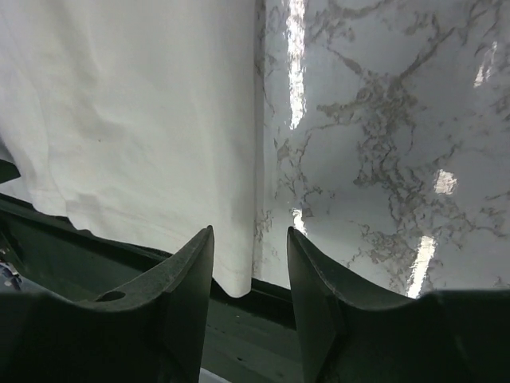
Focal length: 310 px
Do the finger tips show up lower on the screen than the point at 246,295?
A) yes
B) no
B
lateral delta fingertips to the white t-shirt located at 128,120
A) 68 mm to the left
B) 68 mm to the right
A
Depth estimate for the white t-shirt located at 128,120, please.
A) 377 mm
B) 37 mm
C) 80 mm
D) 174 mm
D
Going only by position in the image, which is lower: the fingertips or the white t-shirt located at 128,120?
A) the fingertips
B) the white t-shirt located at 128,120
A
